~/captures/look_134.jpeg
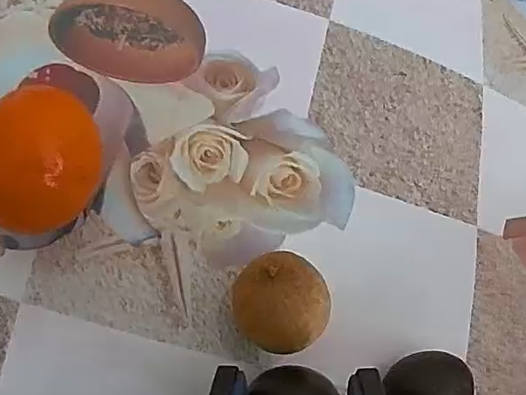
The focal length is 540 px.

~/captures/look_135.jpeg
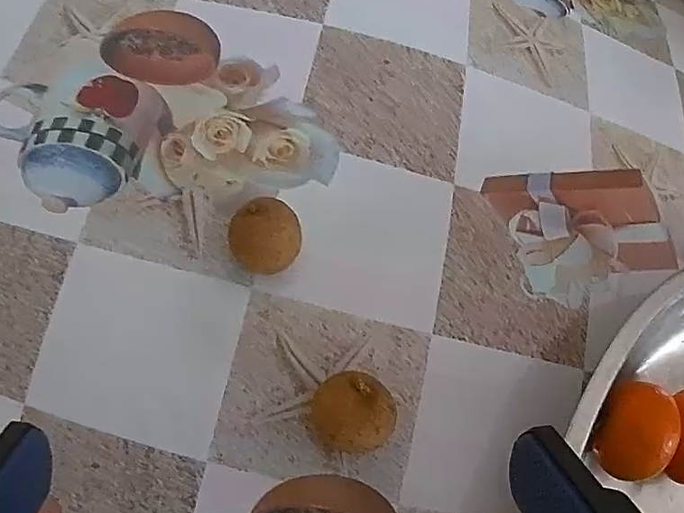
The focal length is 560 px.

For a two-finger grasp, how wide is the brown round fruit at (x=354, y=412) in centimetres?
2.7 cm
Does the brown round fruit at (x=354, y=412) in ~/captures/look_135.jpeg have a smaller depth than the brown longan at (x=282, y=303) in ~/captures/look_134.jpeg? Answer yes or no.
no
